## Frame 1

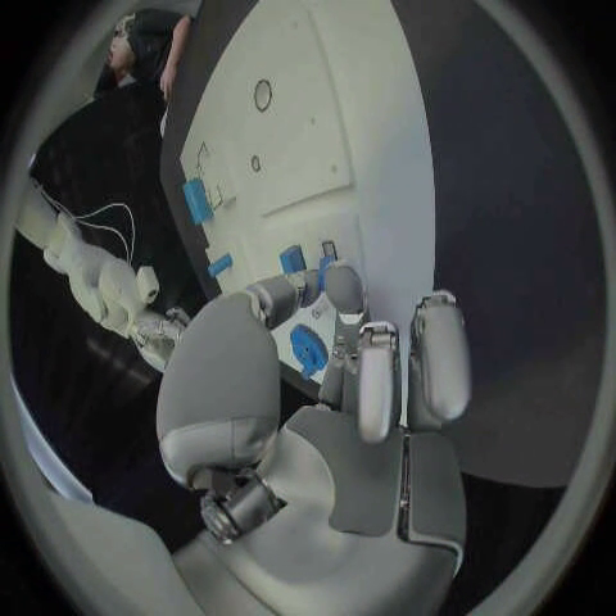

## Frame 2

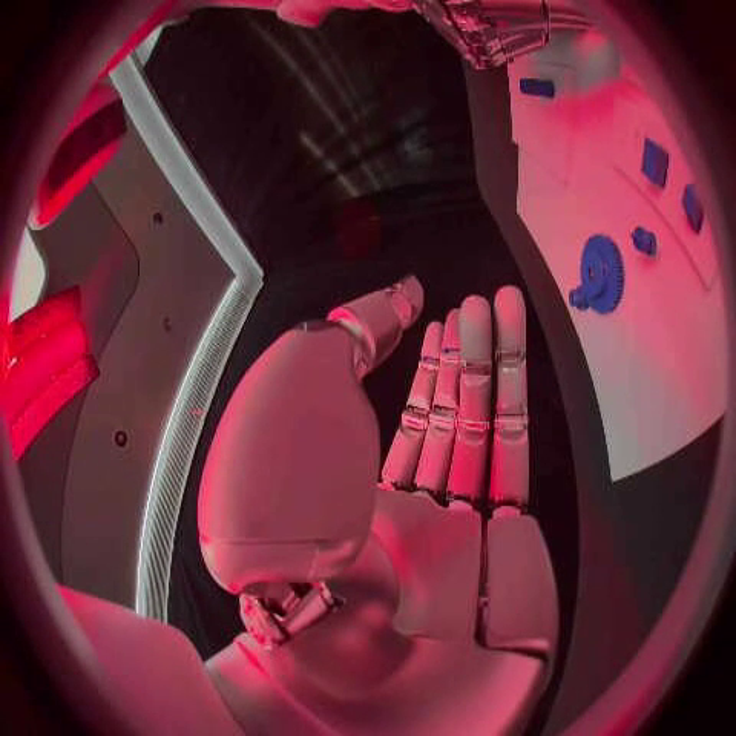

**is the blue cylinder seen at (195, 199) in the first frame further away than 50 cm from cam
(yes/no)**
No.

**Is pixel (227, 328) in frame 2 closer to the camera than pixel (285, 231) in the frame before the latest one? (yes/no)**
No.

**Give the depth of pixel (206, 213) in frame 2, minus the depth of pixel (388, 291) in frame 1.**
67.5 cm.

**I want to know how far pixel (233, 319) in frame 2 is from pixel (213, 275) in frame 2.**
Around 23.9 cm.

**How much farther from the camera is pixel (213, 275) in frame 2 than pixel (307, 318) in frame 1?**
71.9 cm.

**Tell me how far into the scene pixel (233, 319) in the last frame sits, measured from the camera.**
Around 102.9 cm.

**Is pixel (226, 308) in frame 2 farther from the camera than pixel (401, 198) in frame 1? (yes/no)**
Yes.

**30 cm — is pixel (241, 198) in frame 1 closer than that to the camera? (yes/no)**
Yes.

